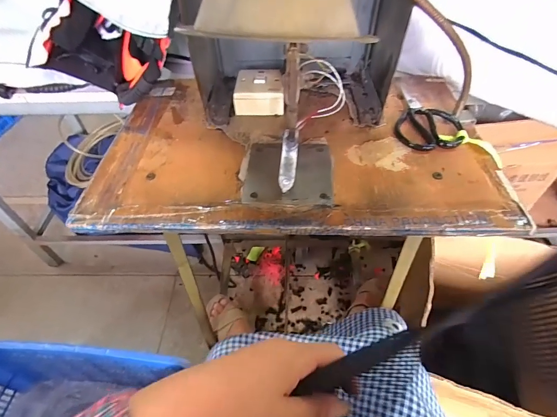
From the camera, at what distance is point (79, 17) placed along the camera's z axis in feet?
1.865

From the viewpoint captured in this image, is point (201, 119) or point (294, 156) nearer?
point (294, 156)

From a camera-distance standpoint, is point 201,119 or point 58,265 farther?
point 58,265

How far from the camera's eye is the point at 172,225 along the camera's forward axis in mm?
421

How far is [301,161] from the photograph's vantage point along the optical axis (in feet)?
1.638

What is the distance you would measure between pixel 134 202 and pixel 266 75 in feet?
1.057

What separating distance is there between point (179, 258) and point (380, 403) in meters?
0.391

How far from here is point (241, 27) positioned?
0.308m

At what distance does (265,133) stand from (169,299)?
2.835 feet

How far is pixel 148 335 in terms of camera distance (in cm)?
119.0

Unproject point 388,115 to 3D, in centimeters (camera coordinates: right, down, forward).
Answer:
(19.3, -16.4, 56.3)

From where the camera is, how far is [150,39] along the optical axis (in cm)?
48.8

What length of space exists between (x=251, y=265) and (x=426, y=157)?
858 mm

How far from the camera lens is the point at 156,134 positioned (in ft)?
1.818

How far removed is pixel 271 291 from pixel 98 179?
802 mm

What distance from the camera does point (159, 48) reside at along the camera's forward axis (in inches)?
19.57

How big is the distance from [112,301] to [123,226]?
2.976ft

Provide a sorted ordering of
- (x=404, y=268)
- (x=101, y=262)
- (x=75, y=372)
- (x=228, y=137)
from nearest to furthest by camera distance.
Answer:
(x=228, y=137) < (x=404, y=268) < (x=75, y=372) < (x=101, y=262)

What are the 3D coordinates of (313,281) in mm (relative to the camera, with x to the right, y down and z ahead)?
(131, 273, 1193)

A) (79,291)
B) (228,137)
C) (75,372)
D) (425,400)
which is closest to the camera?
(425,400)

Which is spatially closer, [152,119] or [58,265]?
[152,119]

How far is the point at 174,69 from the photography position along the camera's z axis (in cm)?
76.3

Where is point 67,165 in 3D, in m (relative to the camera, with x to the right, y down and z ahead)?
(-0.849, -0.173, 1.285)
